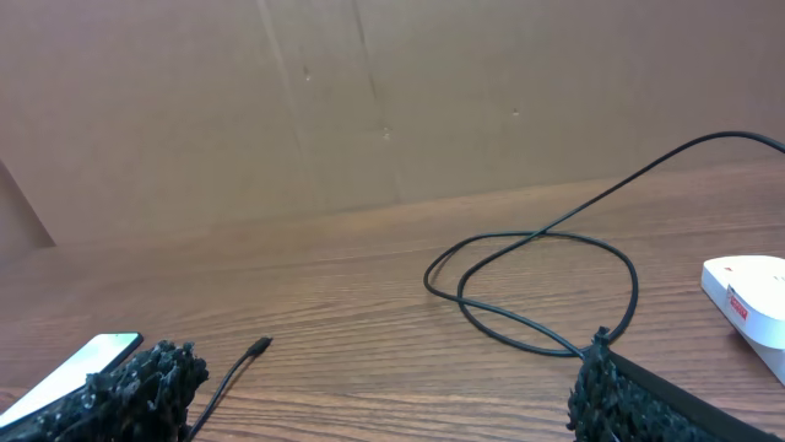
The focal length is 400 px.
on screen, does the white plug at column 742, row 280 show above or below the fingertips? above
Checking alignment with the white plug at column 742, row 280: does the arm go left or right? right
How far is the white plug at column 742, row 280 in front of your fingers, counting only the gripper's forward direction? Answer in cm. 16.6 centimeters
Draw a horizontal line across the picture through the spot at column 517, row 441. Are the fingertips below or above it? above
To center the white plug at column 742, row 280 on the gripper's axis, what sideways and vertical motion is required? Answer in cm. 24.9 centimeters right, 8.4 centimeters down
